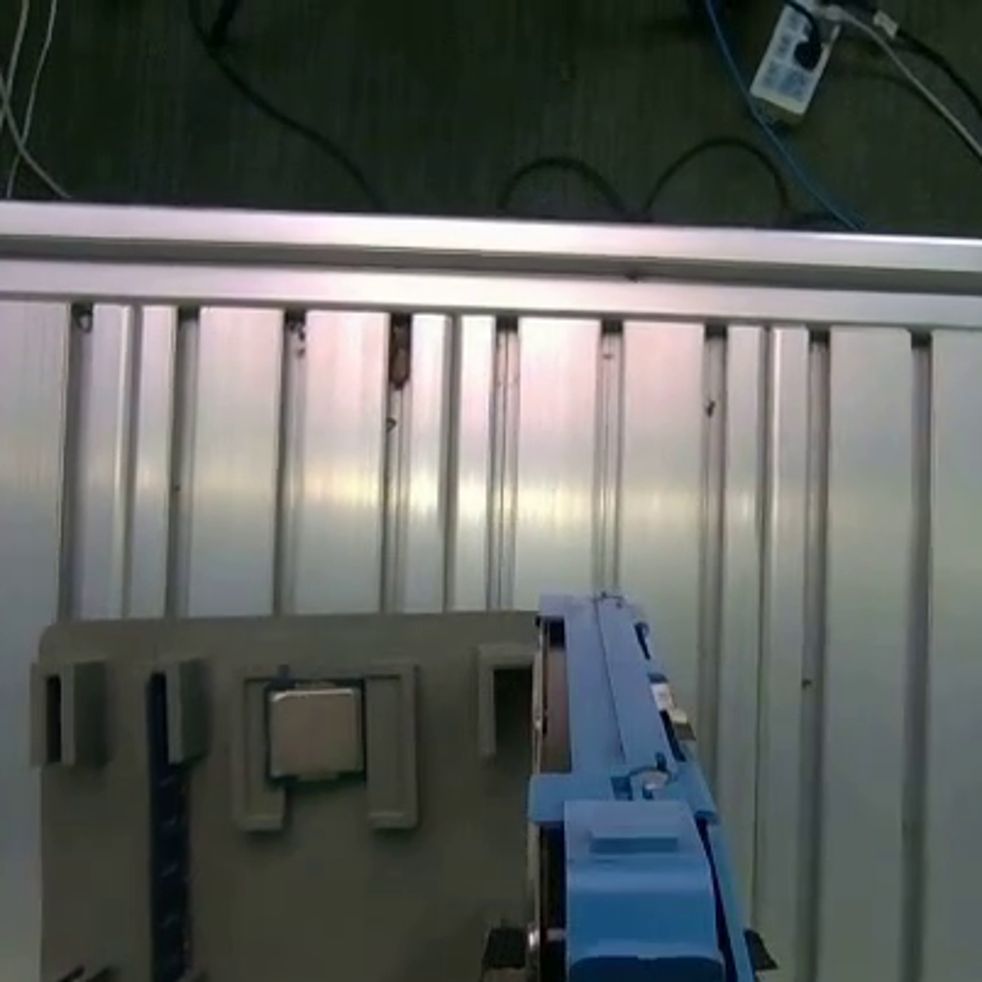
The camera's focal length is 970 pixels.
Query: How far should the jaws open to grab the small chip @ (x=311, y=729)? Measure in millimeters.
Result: approximately 33 millimeters
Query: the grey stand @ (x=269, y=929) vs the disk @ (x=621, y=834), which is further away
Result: the grey stand
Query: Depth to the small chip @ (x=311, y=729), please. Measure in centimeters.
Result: approximately 34.4 centimeters
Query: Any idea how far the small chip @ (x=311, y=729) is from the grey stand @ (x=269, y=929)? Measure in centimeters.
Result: approximately 7.6 centimeters
